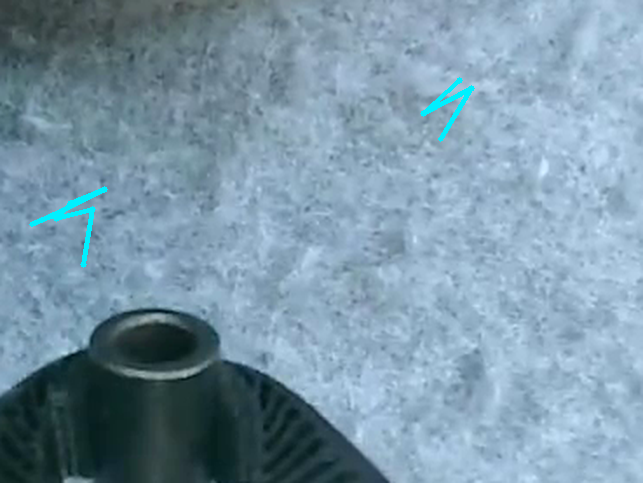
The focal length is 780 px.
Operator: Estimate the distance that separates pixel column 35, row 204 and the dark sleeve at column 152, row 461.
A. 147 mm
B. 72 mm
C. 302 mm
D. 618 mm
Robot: B
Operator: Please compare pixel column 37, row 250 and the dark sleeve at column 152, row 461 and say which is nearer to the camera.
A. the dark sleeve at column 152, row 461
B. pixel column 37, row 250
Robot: A
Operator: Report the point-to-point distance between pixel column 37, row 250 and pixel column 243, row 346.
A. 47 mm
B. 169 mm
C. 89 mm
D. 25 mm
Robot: A
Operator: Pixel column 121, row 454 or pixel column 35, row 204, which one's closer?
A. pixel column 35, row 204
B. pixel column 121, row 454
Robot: B
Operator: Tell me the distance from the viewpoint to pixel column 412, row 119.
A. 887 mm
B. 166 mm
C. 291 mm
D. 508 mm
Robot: B
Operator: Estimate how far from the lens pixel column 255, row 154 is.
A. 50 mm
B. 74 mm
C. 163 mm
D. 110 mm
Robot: C
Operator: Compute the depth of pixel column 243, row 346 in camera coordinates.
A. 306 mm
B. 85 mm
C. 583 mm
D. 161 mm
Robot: D
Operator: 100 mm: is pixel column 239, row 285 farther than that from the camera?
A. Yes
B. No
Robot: A
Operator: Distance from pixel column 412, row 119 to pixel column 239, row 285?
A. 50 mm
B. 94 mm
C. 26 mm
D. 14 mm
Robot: A
